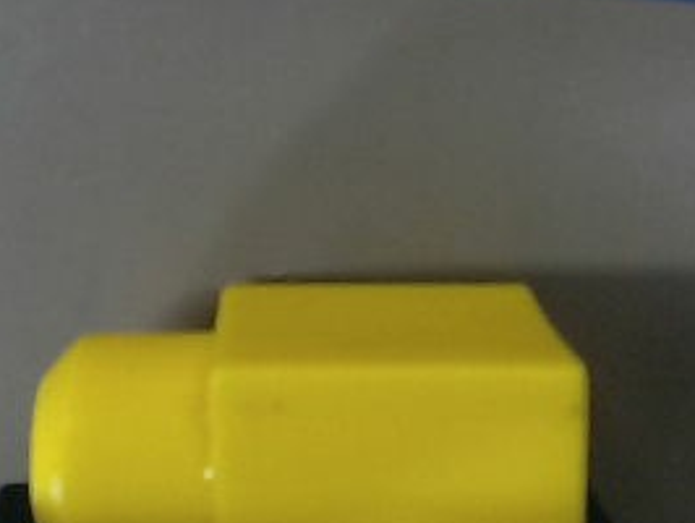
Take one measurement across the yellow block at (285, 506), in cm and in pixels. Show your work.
True size ~ 5.6 cm
Endpoints: (32, 506), (586, 506)
Size in the image = 586 - 32 = 554 px
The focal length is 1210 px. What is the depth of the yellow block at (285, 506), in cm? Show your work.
Depth = focal length * true size / size in the image = 1210 * 5.6 / 554 = 12.2 cm
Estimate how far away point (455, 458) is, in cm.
11.8
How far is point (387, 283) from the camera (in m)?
0.152
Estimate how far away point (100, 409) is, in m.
0.126
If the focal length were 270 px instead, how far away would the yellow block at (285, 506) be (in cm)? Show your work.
Depth = focal length * true size / size in the image = 270 * 5.6 / 554 = 2.7 cm
